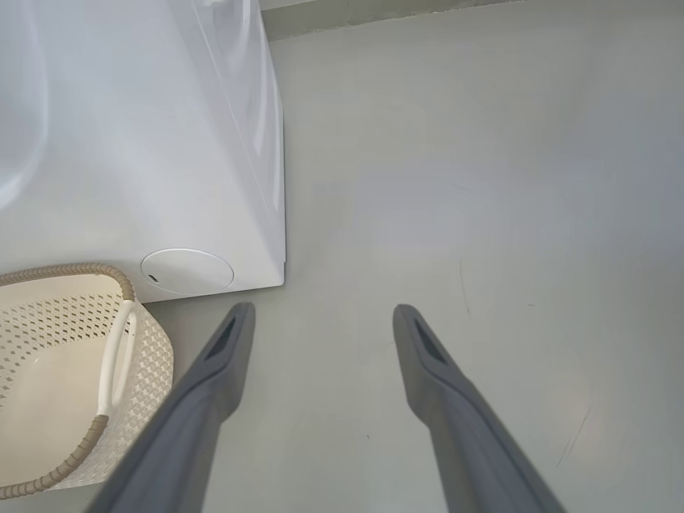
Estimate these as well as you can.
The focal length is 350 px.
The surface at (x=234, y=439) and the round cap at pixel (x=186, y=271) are twenty centimetres apart.
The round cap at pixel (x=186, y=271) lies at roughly forty centimetres from the camera.
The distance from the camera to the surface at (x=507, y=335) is forty-one centimetres.
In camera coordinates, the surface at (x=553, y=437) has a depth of thirty-five centimetres.
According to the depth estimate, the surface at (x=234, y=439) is thirty-seven centimetres from the camera.
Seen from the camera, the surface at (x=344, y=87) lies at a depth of seventy-one centimetres.
